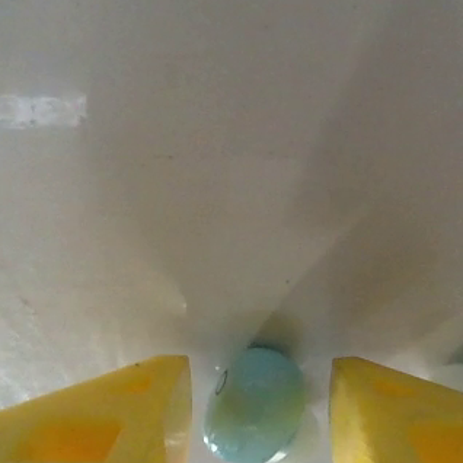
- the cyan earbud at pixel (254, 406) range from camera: 3.5in
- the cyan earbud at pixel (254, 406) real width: 0.6in
